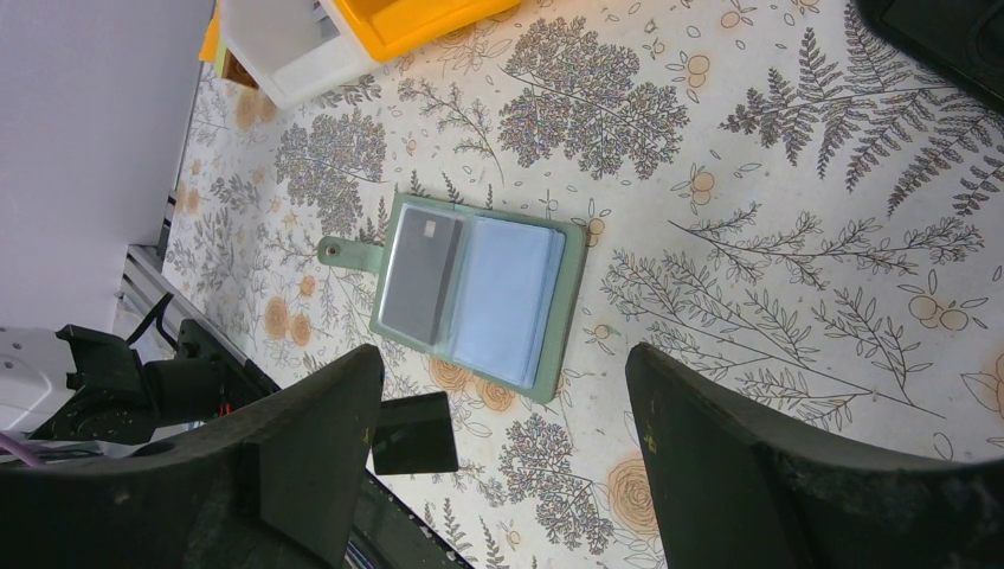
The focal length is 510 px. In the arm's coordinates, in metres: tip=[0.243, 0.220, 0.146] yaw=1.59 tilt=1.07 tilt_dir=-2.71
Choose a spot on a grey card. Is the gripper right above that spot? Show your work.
Grey card: pixel (416, 287)
Where the gripper would land: (668, 339)
Offset right in the image ~ -0.170 m
Offset up in the image ~ 0.033 m
Image right, in the arm's axes = (cos(yaw), sin(yaw)) = (cos(1.59), sin(1.59)) = (-0.019, 1.000)
Image up, in the arm's axes = (-sin(yaw), cos(yaw)) = (-1.000, -0.019)
Move = offset right * image right + offset up * image up = -0.170 * (-0.019, 1.000) + 0.033 * (-1.000, -0.019) = (-0.030, -0.171) m
New position = tip + move = (0.243, 0.220) + (-0.030, -0.171) = (0.213, 0.049) m
Length of the move = sqrt((-0.030)**2 + (-0.171)**2) = 0.174 m
Lined up (within 0.02 m)? 0.174 >= 0.02, so no
